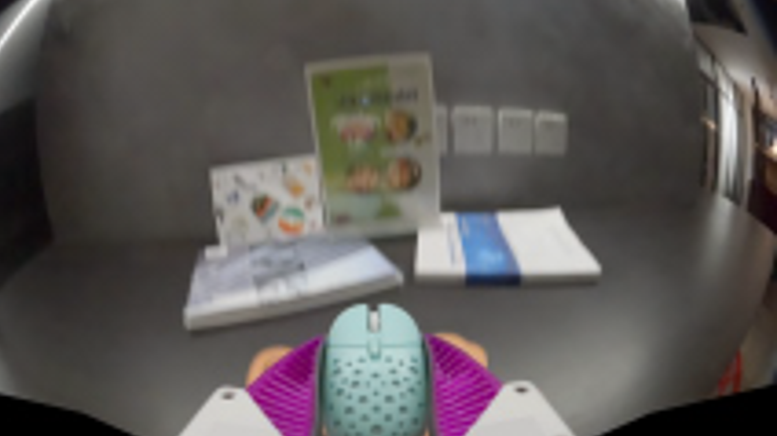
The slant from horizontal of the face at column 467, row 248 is 3 degrees.
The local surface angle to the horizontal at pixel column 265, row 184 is 73 degrees.
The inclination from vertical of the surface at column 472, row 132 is 1 degree.
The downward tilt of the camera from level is 20 degrees.
